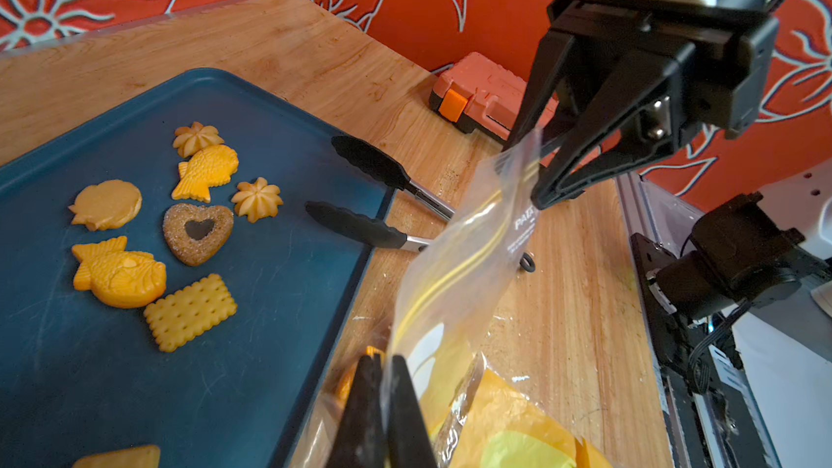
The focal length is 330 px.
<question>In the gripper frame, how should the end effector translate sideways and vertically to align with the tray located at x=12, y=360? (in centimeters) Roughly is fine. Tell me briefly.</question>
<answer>The gripper should go 21 centimetres left and 7 centimetres down.</answer>
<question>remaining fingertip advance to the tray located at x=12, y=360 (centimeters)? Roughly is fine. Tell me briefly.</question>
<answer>Estimated 6 centimetres.</answer>
